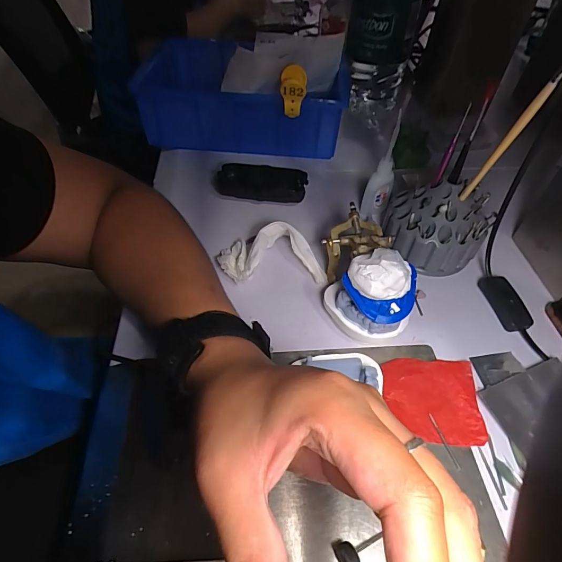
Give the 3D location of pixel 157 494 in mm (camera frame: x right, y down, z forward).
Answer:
(-86, 148, 249)

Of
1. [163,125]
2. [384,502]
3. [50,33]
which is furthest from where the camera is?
[50,33]

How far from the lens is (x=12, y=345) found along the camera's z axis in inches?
10.30

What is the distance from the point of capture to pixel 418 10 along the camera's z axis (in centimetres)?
54.7

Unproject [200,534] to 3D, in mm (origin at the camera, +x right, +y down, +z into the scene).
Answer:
(-53, 168, 238)

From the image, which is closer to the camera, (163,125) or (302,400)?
(302,400)

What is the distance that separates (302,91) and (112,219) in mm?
285

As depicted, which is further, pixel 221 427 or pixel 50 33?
pixel 50 33

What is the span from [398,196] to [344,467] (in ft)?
1.22

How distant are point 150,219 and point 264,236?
4.45 inches

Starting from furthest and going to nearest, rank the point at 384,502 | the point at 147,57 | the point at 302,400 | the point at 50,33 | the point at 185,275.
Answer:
1. the point at 50,33
2. the point at 147,57
3. the point at 185,275
4. the point at 302,400
5. the point at 384,502

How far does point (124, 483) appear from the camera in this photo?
9.99 inches

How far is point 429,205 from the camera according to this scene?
0.43 metres

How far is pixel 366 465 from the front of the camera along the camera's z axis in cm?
11.9

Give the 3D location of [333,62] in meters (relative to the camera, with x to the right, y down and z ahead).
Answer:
(0.076, -0.315, 0.532)

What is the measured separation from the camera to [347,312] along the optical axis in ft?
1.08

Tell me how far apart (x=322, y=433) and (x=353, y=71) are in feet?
1.96

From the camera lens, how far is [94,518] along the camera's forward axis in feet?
0.81

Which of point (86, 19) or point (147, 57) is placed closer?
point (147, 57)

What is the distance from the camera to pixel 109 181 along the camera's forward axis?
0.33m

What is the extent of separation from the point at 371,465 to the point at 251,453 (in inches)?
2.05

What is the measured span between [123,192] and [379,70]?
0.47m

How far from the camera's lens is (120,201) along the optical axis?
32.5 centimetres
